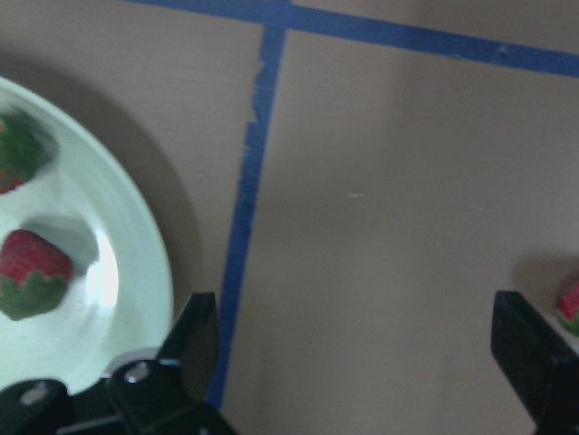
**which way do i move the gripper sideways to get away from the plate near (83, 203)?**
right

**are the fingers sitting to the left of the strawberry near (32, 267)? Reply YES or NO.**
NO

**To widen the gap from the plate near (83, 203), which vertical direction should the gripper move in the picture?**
down

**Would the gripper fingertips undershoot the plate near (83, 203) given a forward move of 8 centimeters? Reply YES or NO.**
NO

